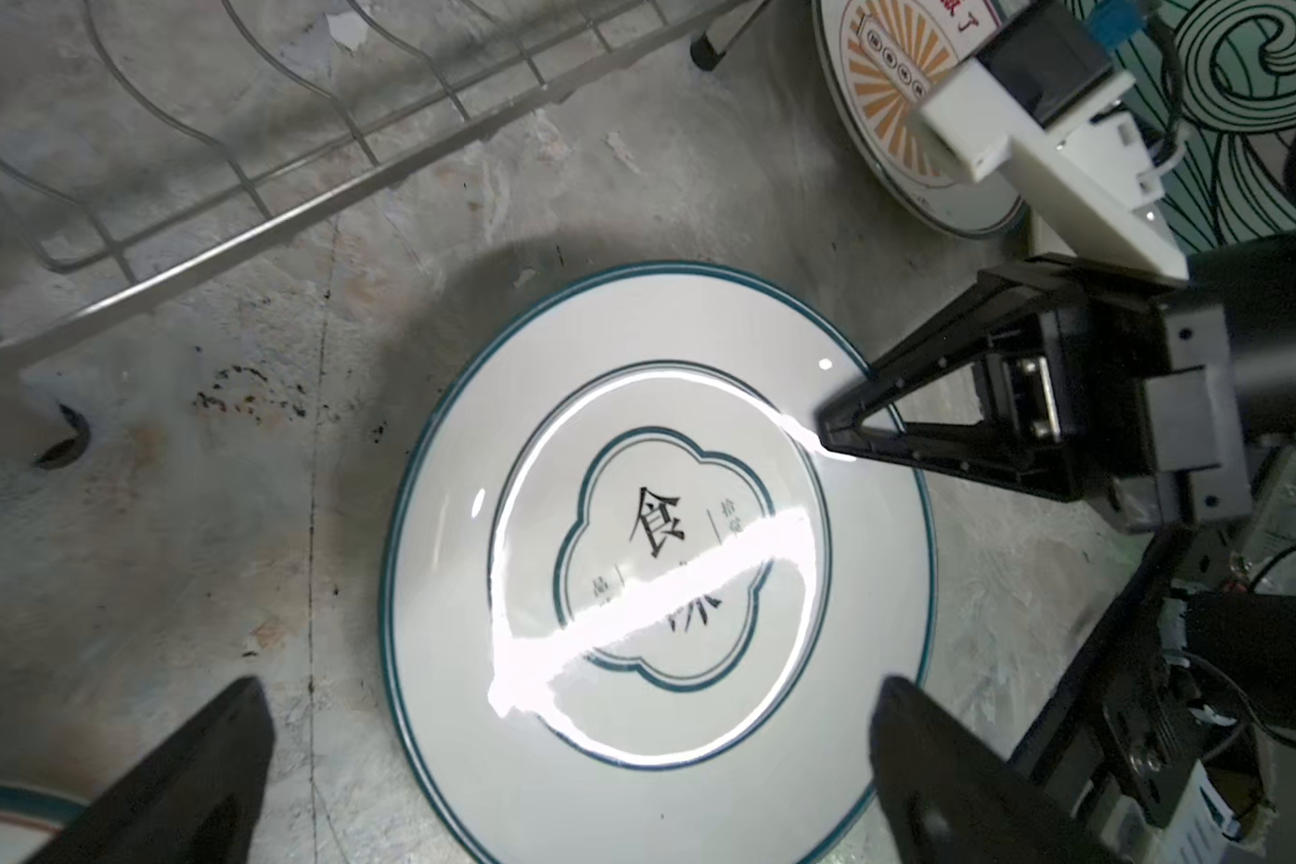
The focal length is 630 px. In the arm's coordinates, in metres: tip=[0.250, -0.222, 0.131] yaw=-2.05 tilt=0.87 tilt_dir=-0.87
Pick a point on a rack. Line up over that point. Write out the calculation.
Rack: pixel (351, 55)
Where the gripper would land: (426, 641)
Gap right in the picture ≈ -0.038 m
Gap up in the picture ≈ 0.192 m
Picture right, in the arm's axes = (cos(yaw), sin(yaw)) = (cos(-2.05), sin(-2.05)) = (-0.461, -0.887)
Picture up, in the arm's axes = (-sin(yaw), cos(yaw)) = (0.887, -0.461)
Move = gap right × picture right + gap up × picture up = -0.038 × (-0.461, -0.887) + 0.192 × (0.887, -0.461) = (0.188, -0.055) m
Target = tip + move = (0.250, -0.222) + (0.188, -0.055) = (0.438, -0.277) m
Distance to move = √(0.188² + (-0.055)²) = 0.196 m
Already lined up (within 0.02 m)? 0.196 ≥ 0.02, so no
